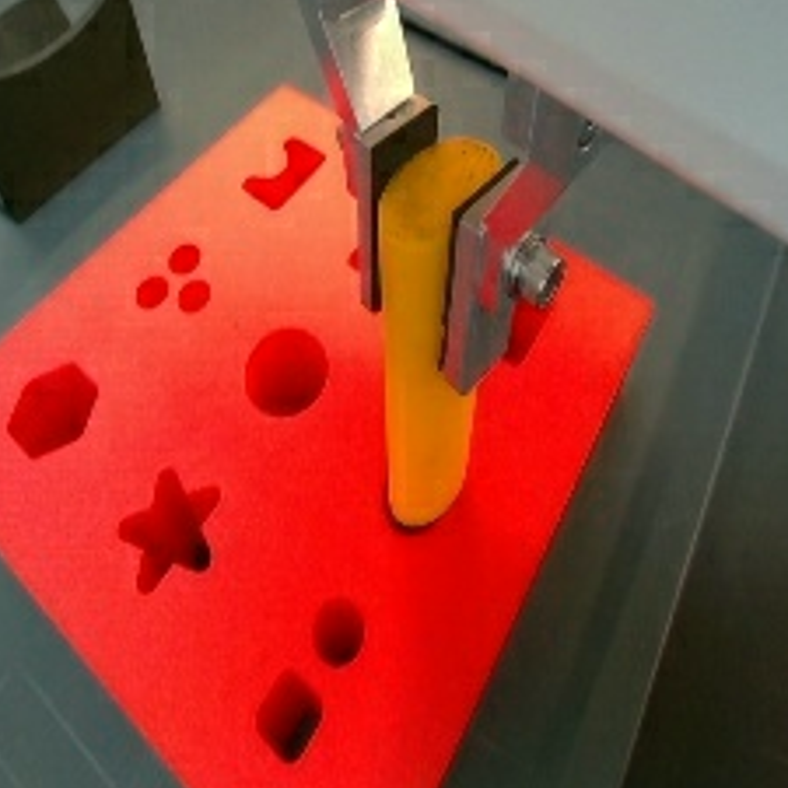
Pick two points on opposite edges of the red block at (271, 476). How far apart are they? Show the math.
Actual span ≈ 23.0 cm
Edge pixels: (16, 330), (514, 616)
Span in the image = sqrt((514 - 16)^2 + (616 - 330)^2) = 574 px
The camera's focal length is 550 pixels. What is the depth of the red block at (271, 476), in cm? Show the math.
Distance = focal length * actual span / span in the image = 550 * 23.0 / 574 = 22.0 cm
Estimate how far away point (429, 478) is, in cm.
17.7
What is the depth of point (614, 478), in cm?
26.7
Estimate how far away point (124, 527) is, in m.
0.204
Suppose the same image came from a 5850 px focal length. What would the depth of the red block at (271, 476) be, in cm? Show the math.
Distance = focal length * actual span / span in the image = 5850 * 23.0 / 574 = 234.4 cm
